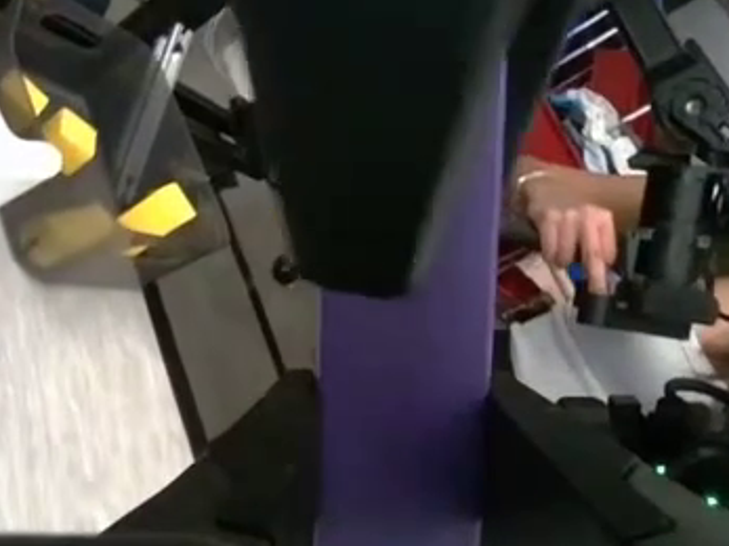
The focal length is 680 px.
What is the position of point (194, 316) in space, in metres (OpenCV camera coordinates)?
(-0.144, 0.036, 0.564)

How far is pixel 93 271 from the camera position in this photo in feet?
1.480

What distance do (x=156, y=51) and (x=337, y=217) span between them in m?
0.536

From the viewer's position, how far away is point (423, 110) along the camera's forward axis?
0.199 ft

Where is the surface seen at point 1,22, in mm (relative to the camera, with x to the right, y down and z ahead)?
(-241, -166, 434)

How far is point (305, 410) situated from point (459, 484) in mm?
25

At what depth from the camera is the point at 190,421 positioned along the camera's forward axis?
490 millimetres

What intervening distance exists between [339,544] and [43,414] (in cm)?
33.9

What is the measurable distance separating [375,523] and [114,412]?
14.83 inches

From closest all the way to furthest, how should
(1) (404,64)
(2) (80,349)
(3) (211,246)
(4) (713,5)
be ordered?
(1) (404,64) < (2) (80,349) < (3) (211,246) < (4) (713,5)

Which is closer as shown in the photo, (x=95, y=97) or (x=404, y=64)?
(x=404, y=64)

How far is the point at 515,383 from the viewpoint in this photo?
95 millimetres

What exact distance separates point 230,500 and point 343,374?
3.1cm

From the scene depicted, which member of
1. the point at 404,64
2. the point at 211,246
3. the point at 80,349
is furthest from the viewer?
the point at 211,246

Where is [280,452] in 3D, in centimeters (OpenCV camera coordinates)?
(-0.9, 1.9, 7.2)

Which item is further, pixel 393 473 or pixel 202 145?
pixel 202 145

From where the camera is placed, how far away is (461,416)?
0.302 ft

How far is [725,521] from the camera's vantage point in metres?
0.062

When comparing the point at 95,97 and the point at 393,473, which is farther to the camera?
the point at 95,97

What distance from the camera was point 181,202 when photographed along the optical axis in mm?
497

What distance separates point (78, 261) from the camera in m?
0.434

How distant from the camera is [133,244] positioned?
1.474ft

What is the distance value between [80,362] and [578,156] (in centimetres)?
182.3
